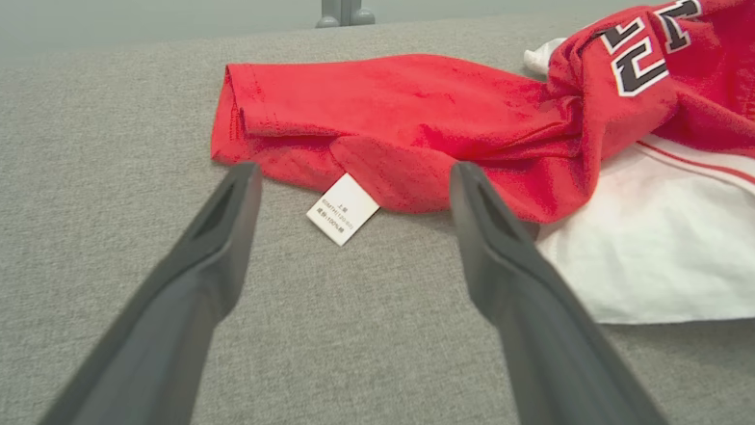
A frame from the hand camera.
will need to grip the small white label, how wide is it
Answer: About 1.2 in.
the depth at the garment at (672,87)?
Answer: About 9.1 in.
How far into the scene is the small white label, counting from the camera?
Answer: About 9.7 in.
